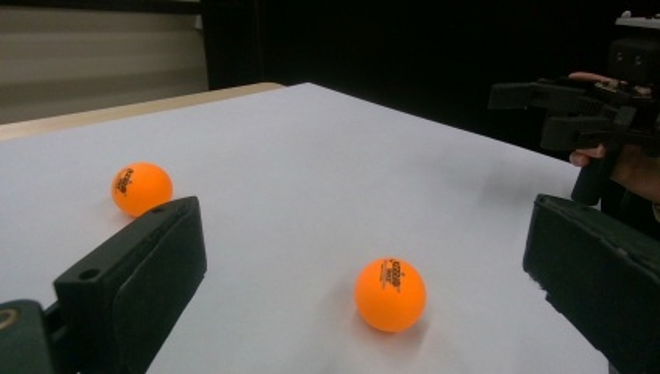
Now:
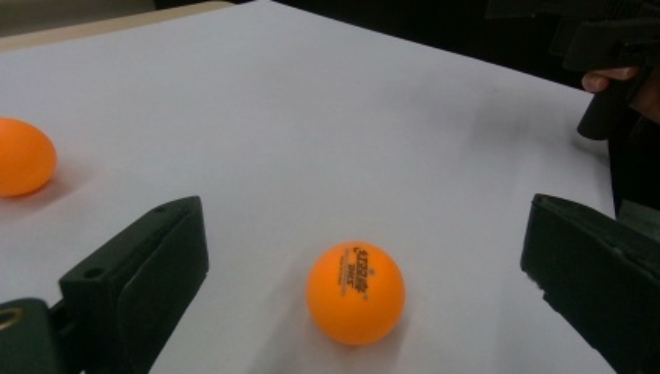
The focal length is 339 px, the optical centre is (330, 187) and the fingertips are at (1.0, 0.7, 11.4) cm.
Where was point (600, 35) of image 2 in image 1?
[562, 126]
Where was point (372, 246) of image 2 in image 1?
[403, 261]
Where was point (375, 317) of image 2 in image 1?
[405, 305]
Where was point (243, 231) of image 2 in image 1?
[301, 253]
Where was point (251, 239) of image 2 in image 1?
[307, 259]
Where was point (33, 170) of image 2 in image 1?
[157, 197]
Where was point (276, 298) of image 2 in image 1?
[326, 302]
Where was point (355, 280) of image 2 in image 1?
[392, 278]
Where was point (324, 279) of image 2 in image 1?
[369, 278]
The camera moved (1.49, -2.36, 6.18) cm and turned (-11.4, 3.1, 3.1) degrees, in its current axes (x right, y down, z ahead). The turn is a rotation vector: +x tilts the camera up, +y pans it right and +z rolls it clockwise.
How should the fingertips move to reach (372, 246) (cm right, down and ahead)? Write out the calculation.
In image 1: (403, 261)
Lens distortion: small
With the camera's turn undone = (403, 261) rotated by (11.4, -3.1, -3.1) degrees = (385, 189)
Shift in y = 189 − 246 = -57 px
Pixels from centre = 189 − 187 = 2 px
Depth = (focal length × move down − pixels from centre × move ahead) / shift = (339 × (-2.36) − 2 × 6.18) / (-57) = (-800.04 − 12.36) / (-57) = -812.4 / (-57) = 14.3 cm
Right of the camera = (x − centre x) × depth / focal length = (372 − 330) × 14.3 / 339 = 1.8 cm
Down from the camera = (y − centre y) × depth / focal length = (246 − 187) × 14.3 / 339 = 2.5 cm
From the fingertips = (right, down, depth) − fingertips = (1.8, 2.5, 14.3) − (1.0, 0.7, 11.4) = (0.8, 1.8, 2.9) cm
Is that point where the fingertips would close? no
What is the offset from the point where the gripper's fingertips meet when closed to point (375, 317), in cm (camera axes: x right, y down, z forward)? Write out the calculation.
In image 1: (405, 305)
Lens distortion: small
With the camera's turn undone = (405, 305) rotated by (11.4, -3.1, -3.1) degrees = (387, 229)
Shift in y = 229 − 317 = -88 px
Pixels from centre = 229 − 187 = 42 px
Depth = (focal length × move down − pixels from centre × move ahead) / shift = (339 × (-2.36) − 42 × 6.18) / (-88) = (-800.04 − 259.56) / (-88) = -1059.6 / (-88) = 12.0 cm
Right of the camera = (x − centre x) × depth / focal length = (375 − 330) × 12.0 / 339 = 1.6 cm
Down from the camera = (y − centre y) × depth / focal length = (317 − 187) × 12.0 / 339 = 4.6 cm
From the fingertips = (right, down, depth) − fingertips = (1.6, 4.6, 12.0) − (1.0, 0.7, 11.4) = (0.6, 3.9, 0.6) cm
Is that point where the fingertips would close? no
